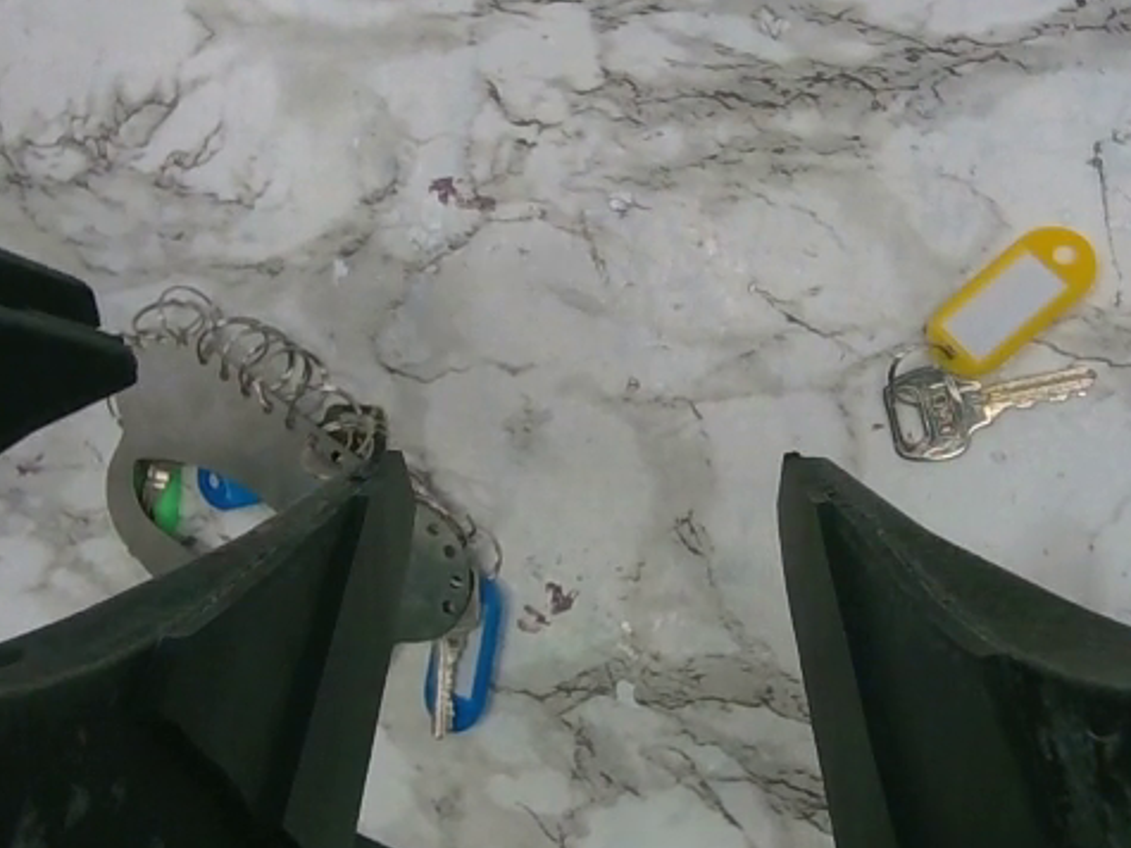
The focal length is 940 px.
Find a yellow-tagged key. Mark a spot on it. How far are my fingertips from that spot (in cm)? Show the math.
Where the fingertips would meet: pixel (589, 484), depth ≈ 14.9 cm
Yellow-tagged key: pixel (1039, 277), depth ≈ 24.5 cm
Forward = object depth − fingertip depth = 24.5 − 14.9 = 9.6 cm
Right of the fingertips ≈ 11.4 cm
Down from the fingertips ≈ -4.2 cm
Straight-line distance = √(forward² + right² + down²) = √(9.6² + 11.4² + (-4.2)²) = 15.5 cm
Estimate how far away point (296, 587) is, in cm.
10.1
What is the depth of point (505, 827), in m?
0.28
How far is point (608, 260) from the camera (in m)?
0.29
